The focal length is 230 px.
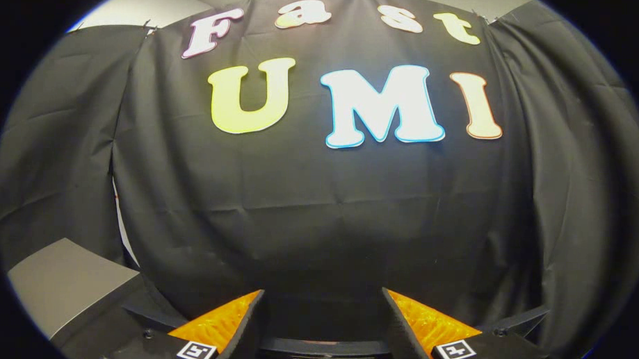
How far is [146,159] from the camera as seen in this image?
0.69 metres

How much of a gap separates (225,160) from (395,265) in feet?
2.23

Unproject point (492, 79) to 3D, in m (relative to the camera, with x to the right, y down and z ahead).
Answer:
(0.637, -0.471, 0.591)

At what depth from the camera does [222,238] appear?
710 millimetres

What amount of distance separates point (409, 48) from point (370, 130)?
0.41 meters

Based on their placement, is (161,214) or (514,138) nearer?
(514,138)

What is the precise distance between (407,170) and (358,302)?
53.0cm

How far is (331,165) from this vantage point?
0.67 meters

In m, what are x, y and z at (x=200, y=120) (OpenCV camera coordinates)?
(-0.423, -0.256, 0.716)

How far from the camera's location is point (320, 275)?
2.207 ft

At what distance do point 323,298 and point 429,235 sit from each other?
42.8 centimetres

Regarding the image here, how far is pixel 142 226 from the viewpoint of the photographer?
0.68m

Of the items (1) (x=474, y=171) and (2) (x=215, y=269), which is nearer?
(1) (x=474, y=171)

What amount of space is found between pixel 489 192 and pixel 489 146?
0.18 meters

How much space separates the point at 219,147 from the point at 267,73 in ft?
1.11

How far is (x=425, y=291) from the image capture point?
0.64 m

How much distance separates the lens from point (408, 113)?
24.91 inches

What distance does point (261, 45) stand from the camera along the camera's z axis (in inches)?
28.09

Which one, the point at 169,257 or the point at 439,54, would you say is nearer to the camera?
the point at 439,54

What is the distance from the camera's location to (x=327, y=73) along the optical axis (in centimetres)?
67.8

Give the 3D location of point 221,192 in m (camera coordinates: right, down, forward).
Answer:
(-0.326, 0.043, 0.709)
